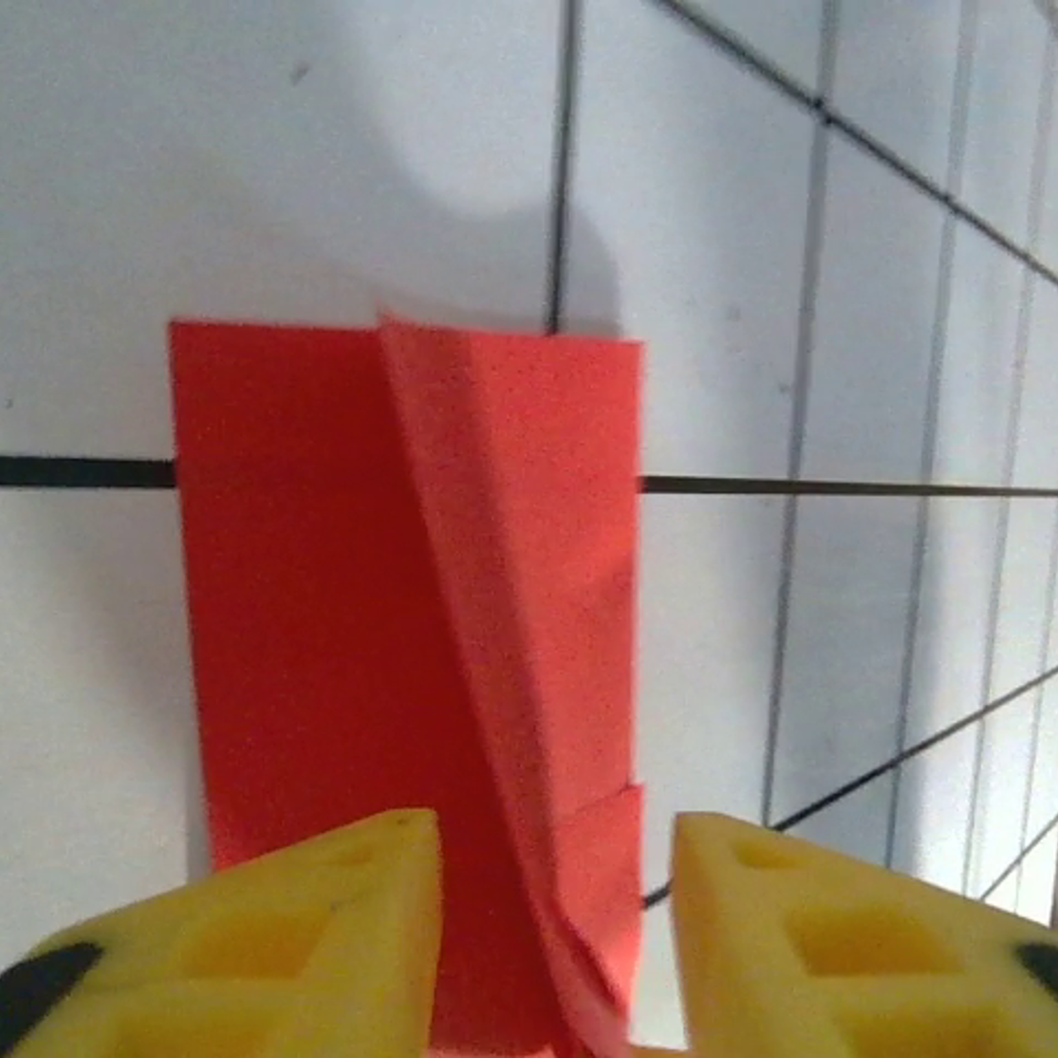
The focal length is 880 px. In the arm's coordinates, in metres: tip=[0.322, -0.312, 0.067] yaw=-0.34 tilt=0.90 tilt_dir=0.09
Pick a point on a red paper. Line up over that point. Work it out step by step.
Red paper: at (386, 664)
Spot straight below the gripper: (274, 733)
Offset right in the picture: about 0.020 m
Offset up in the picture: about 0.006 m
Picture right, in the arm's axes = (cos(yaw), sin(yaw)) = (cos(-0.34), sin(-0.34)) = (0.943, -0.333)
Picture up, in the arm's axes = (-sin(yaw), cos(yaw)) = (0.333, 0.943)
Move = offset right * picture right + offset up * picture up = 0.020 * (0.943, -0.333) + 0.006 * (0.333, 0.943) = (0.021, -0.001) m
Goal = tip + move = (0.322, -0.312) + (0.021, -0.001) = (0.343, -0.313) m
Length of the move = sqrt(0.021^2 + (-0.001)^2) = 0.021 m
Lined up already (within 0.02 m)? 0.021 >= 0.02, so no
